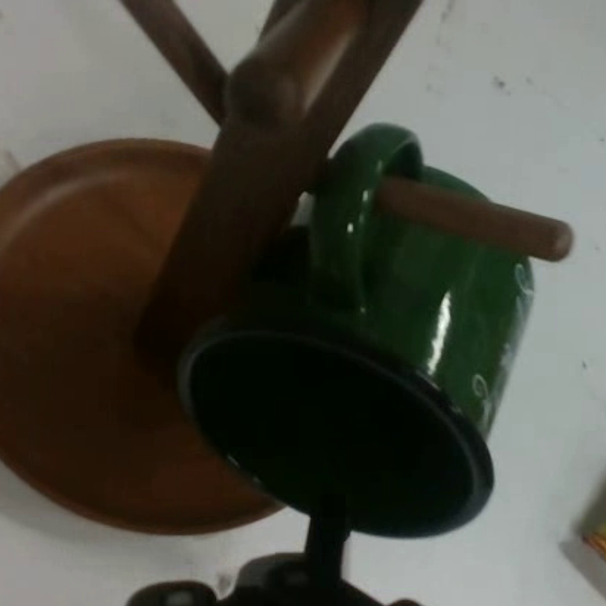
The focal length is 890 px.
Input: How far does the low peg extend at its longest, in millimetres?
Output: 46 millimetres
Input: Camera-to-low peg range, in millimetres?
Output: 198 millimetres
